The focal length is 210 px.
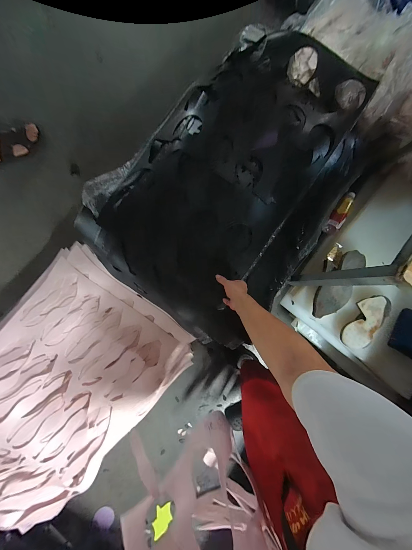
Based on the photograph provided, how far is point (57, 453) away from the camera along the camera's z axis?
2.364 ft

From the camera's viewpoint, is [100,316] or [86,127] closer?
[100,316]

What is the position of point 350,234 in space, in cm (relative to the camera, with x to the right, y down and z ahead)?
(59.6, -16.8, 87.7)

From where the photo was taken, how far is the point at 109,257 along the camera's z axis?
679mm

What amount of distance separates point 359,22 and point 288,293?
33.96 inches

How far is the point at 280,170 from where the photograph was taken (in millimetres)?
673

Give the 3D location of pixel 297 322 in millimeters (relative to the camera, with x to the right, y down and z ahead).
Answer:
(408, 211, 944)

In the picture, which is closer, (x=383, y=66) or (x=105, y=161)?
(x=383, y=66)

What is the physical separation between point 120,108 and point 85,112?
165 mm

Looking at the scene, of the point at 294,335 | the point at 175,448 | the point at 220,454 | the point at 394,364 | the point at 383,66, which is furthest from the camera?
the point at 175,448

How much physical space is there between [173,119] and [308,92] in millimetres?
459

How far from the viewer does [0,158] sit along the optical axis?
907mm

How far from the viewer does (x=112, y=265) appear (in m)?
0.699

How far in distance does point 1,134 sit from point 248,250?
1141 millimetres

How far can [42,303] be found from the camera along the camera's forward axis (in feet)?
2.623

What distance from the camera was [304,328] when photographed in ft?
3.067

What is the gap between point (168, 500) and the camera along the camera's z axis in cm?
54.8

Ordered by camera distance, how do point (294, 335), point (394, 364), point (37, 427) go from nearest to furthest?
1. point (294, 335)
2. point (37, 427)
3. point (394, 364)

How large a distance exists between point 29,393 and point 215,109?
3.743ft

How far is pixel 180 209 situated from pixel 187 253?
12.8 centimetres

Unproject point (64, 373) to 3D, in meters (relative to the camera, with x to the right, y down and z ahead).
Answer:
(-0.529, 0.369, 0.793)

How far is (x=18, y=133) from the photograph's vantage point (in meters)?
0.924
